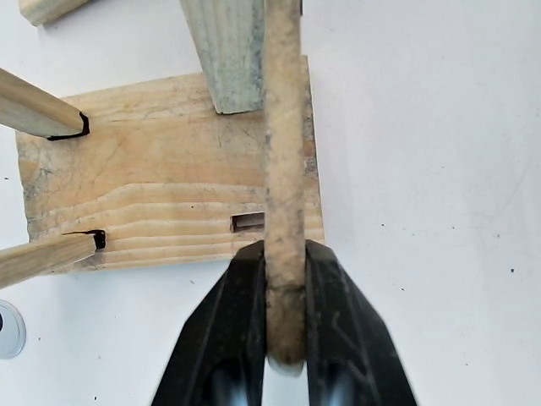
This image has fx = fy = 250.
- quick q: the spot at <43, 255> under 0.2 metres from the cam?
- yes
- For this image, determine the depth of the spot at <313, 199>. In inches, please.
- 6.7 inches
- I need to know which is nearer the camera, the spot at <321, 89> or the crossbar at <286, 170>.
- the crossbar at <286, 170>
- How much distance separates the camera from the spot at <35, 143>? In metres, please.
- 0.174 metres
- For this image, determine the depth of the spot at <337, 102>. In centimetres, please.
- 19.6 centimetres
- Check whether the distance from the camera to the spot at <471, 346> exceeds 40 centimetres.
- no
